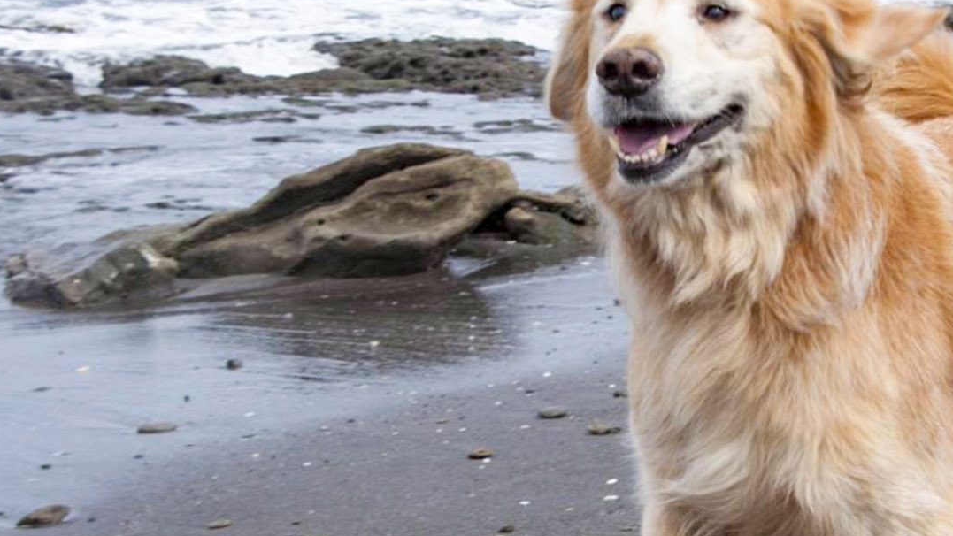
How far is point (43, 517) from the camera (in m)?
5.852
